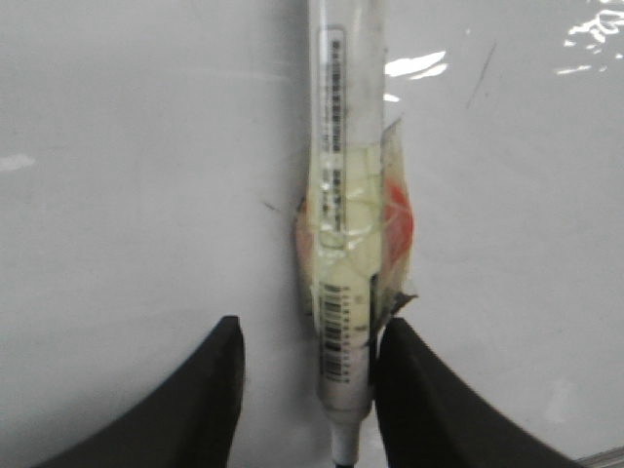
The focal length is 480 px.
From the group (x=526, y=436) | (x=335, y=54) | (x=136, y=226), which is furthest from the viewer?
(x=136, y=226)

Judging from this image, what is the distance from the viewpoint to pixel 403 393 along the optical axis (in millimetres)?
93

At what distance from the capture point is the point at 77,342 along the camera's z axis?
0.13 m

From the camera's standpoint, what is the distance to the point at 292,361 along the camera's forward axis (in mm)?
135

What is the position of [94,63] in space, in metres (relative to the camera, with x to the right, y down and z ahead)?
(-0.051, -0.035, 0.113)

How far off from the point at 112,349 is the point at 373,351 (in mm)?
69

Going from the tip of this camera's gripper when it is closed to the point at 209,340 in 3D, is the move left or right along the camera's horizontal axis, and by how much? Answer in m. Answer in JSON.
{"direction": "left", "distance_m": 0.021}

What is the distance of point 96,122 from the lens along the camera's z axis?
0.380 ft

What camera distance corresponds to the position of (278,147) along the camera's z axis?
12.2cm

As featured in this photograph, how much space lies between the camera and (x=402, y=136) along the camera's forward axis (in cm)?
12.5

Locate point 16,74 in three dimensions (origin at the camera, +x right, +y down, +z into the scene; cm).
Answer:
(-6.8, -3.2, 11.2)

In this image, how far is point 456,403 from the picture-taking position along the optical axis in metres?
0.08

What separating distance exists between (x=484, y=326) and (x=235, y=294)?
7.2 cm

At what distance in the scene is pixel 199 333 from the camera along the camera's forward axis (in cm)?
13.0

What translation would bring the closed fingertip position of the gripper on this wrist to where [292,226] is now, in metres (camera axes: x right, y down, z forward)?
(-0.005, -0.030, 0.010)

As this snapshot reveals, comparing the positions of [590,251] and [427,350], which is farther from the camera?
[590,251]

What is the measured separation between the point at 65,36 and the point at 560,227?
0.14 metres

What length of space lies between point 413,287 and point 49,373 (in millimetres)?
100

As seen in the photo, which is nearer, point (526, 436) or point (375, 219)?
point (526, 436)

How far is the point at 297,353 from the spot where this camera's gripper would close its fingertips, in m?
0.02

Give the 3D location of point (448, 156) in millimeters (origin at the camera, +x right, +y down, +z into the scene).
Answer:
(36, -15, 128)

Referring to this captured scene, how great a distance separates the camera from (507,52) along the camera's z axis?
12.5 centimetres

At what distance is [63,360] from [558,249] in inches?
5.44

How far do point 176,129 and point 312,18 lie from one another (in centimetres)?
4.4

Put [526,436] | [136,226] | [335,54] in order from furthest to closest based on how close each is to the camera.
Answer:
[136,226] > [335,54] > [526,436]

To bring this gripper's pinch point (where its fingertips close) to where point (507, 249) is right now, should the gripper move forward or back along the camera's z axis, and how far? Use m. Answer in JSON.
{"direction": "forward", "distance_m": 0.020}

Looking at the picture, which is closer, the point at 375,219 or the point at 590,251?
the point at 375,219
